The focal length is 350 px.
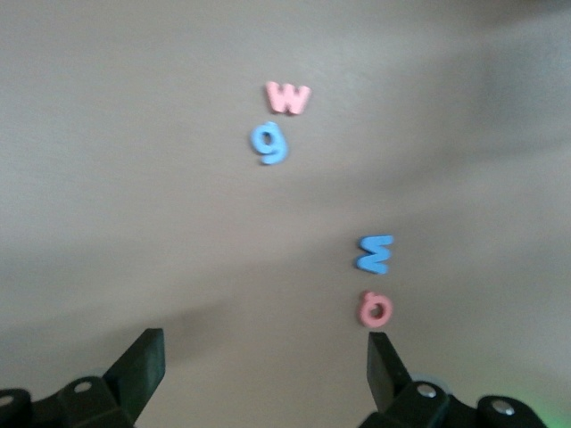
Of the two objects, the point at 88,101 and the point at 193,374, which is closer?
the point at 88,101

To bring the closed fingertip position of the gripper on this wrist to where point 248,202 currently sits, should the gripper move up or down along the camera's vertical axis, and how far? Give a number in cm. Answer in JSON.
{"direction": "up", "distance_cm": 7.5}

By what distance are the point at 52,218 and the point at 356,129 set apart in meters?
0.263

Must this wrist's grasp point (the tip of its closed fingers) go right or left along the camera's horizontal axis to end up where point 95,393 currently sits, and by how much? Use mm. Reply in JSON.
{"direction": "left", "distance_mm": 47}

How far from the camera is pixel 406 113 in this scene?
333mm

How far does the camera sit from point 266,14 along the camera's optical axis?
0.284 m

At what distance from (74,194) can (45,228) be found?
0.033 metres

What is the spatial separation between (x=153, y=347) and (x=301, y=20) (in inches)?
10.93

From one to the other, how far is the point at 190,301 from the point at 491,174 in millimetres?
334

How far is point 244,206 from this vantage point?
30.0 cm

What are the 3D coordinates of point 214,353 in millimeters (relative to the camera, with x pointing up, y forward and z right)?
(-121, 308, -66)

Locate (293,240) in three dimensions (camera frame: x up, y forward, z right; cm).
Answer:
(-2.0, 31.6, 0.5)

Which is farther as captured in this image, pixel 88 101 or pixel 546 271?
pixel 546 271

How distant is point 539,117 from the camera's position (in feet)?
1.245

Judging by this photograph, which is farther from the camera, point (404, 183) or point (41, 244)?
point (404, 183)

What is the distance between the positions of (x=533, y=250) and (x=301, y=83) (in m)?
0.333

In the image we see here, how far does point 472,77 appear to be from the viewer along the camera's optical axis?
0.349m

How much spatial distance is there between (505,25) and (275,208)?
0.304m

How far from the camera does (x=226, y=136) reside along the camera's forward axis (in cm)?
28.8

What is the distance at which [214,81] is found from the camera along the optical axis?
0.280 m

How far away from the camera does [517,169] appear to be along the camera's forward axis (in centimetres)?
38.0

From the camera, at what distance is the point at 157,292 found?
0.288m

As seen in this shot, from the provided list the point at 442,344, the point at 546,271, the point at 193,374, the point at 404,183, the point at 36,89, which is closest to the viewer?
the point at 36,89

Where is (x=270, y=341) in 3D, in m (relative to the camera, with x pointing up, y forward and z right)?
(-0.116, 0.322, -0.016)

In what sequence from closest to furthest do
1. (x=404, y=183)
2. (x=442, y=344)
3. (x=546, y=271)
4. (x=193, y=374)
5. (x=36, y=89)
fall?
(x=36, y=89) < (x=193, y=374) < (x=404, y=183) < (x=442, y=344) < (x=546, y=271)

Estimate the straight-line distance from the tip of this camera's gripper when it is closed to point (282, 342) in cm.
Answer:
17.1

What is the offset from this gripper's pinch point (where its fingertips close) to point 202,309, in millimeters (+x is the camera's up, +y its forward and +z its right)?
(-18, 136, -64)
